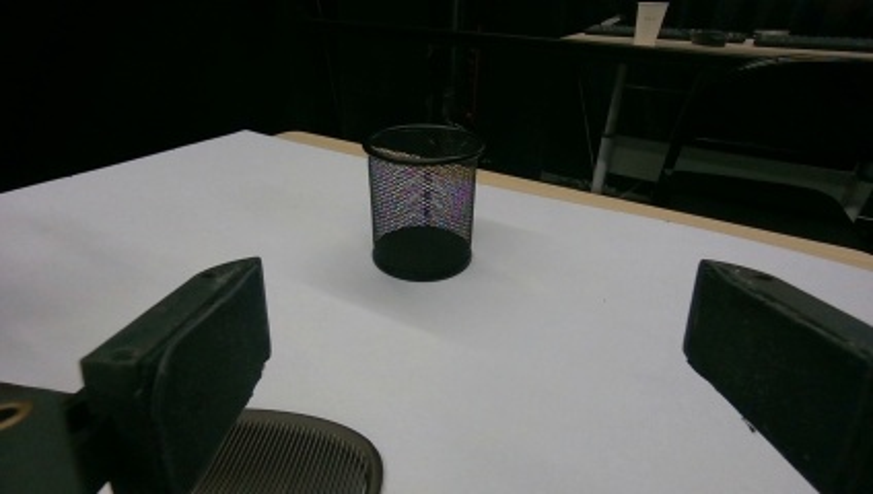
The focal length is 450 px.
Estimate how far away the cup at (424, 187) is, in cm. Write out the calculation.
Physical size ≈ 12.6 cm
Opposite edges: (424, 126), (424, 280)
Size in pixels = 280 - 126 = 154 px
Depth = focal length * physical size / size in pixels = 450 * 12.6 / 154 = 36.8 cm
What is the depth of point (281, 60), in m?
1.511
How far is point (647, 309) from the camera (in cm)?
32.0
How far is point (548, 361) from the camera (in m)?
0.274
